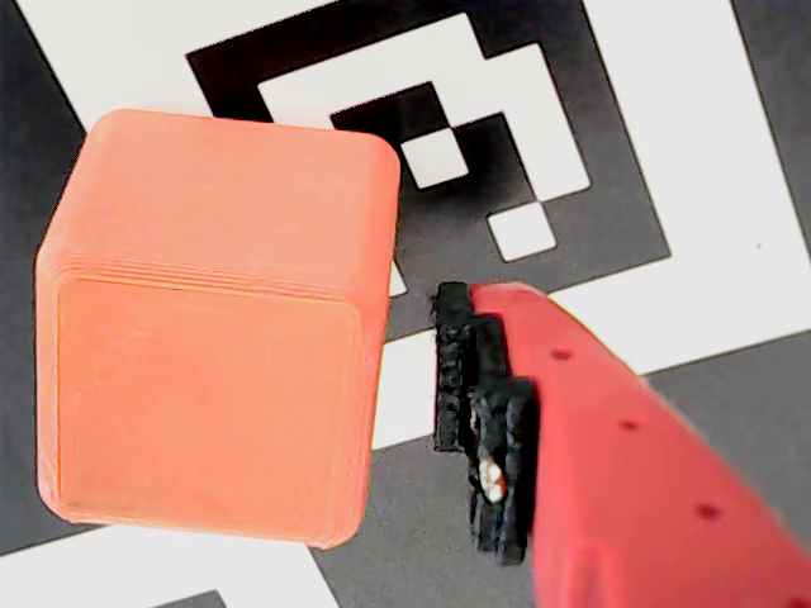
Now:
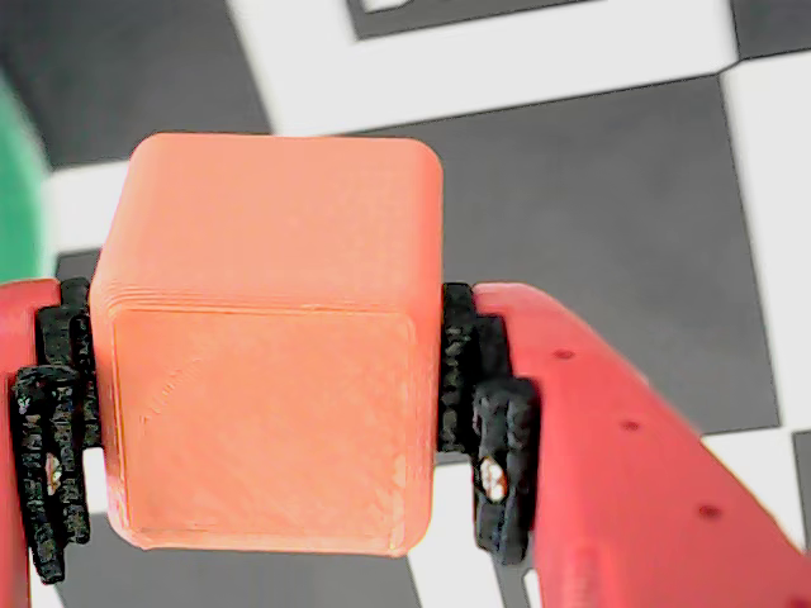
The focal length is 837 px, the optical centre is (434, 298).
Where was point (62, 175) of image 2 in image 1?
out of view
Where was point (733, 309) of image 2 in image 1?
out of view
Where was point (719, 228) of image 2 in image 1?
out of view
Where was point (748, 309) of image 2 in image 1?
out of view
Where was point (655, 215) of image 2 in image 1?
out of view
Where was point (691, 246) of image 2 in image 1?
out of view
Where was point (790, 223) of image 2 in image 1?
out of view
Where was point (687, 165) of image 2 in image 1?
out of view
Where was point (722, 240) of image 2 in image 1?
out of view
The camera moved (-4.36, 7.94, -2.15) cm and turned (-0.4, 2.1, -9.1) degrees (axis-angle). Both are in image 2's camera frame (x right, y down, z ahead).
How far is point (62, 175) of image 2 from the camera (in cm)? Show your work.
Same point in image 1: out of view, so can't triangulate
Depth ≈ 12.6 cm
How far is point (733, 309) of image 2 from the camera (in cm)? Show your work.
Same point in image 1: out of view, so can't triangulate
Depth ≈ 12.9 cm
